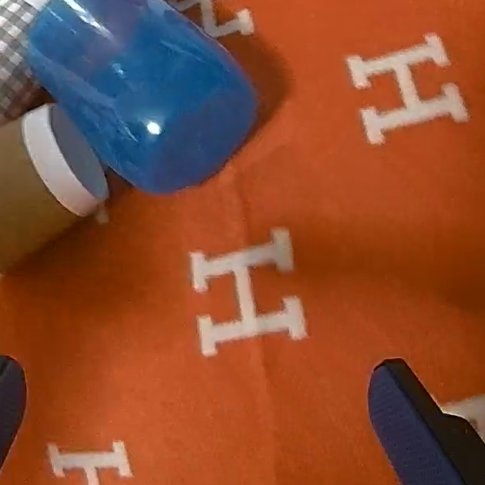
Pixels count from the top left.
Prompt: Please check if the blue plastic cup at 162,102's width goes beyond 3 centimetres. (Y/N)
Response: Y

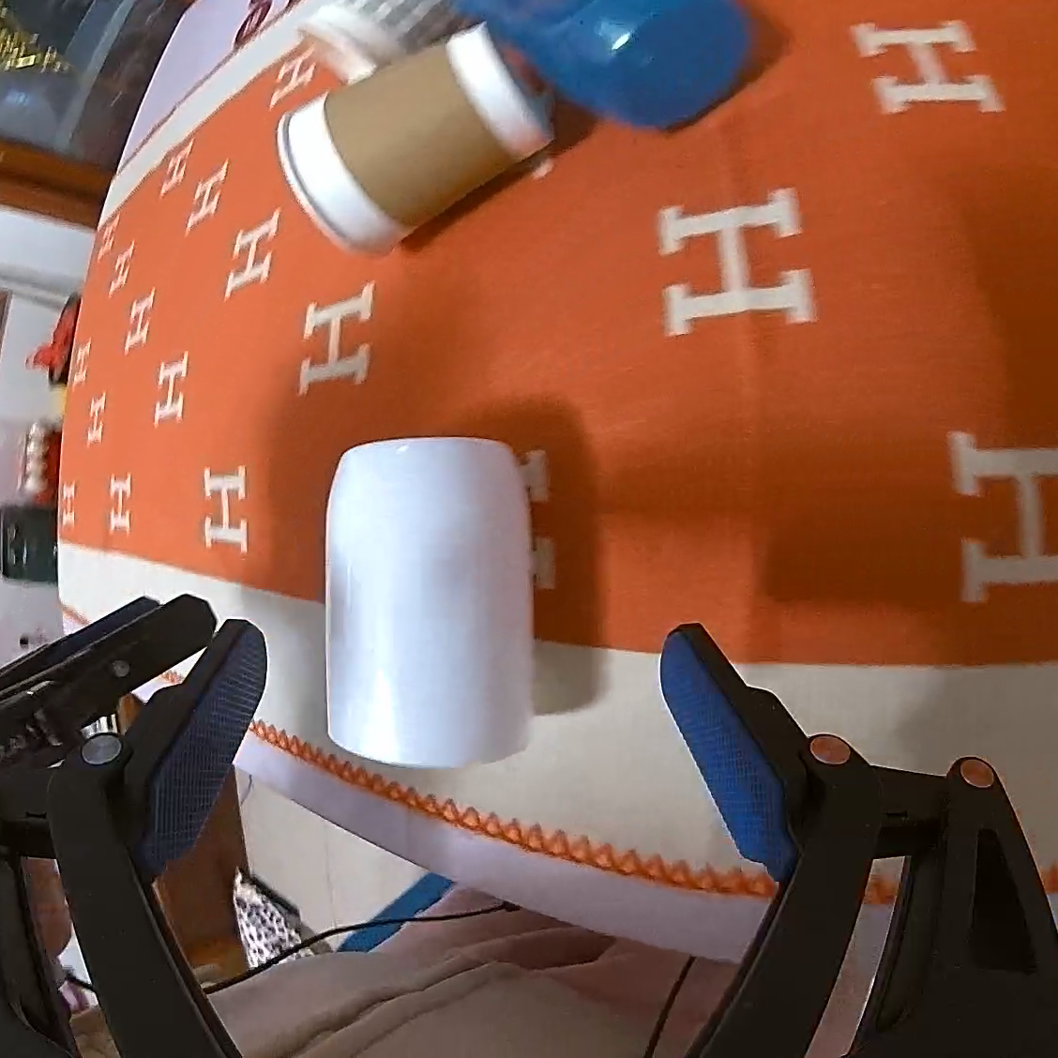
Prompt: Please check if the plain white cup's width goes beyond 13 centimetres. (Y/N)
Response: N

